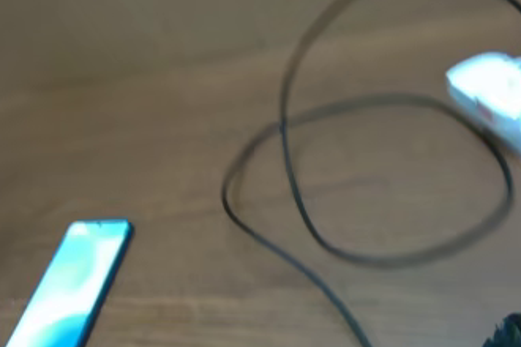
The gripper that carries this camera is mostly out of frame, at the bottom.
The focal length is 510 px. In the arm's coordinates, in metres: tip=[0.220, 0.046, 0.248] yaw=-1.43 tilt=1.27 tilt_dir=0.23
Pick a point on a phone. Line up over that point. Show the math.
Phone: at (44, 344)
Spot straight below the gripper: below the image
Gap right in the image ≈ -0.255 m
Gap up in the image ≈ 0.156 m
Image right, in the arm's axes = (cos(yaw), sin(yaw)) = (cos(-1.43), sin(-1.43)) = (0.140, -0.990)
Image up, in the arm's axes = (-sin(yaw), cos(yaw)) = (0.990, 0.140)
Move = gap right × image right + gap up × image up = -0.255 × (0.140, -0.990) + 0.156 × (0.990, 0.140) = (0.119, 0.274) m
Goal = tip + move = (0.220, 0.046) + (0.119, 0.274) = (0.339, 0.320) m
Distance to move = √(0.119² + 0.274²) = 0.299 m
Lined up already (within 0.02 m)? 0.299 ≥ 0.02, so no
